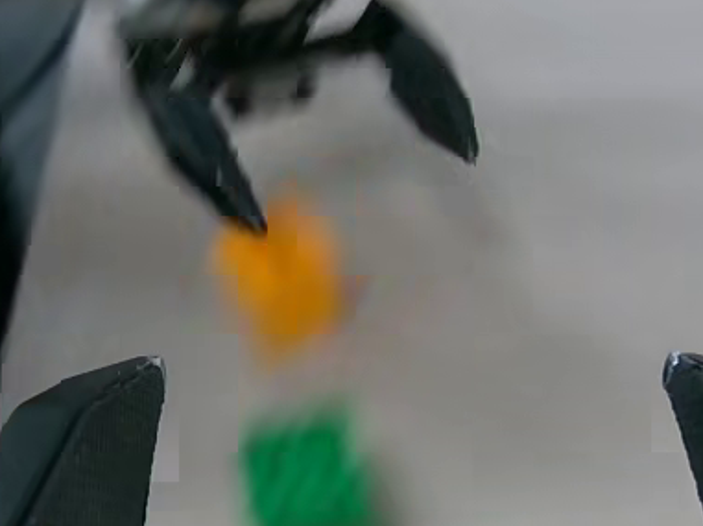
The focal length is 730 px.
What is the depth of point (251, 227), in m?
0.24
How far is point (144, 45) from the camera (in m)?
0.25
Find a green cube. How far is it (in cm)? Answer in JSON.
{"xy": [309, 484], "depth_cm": 18.1}
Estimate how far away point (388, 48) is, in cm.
27.3
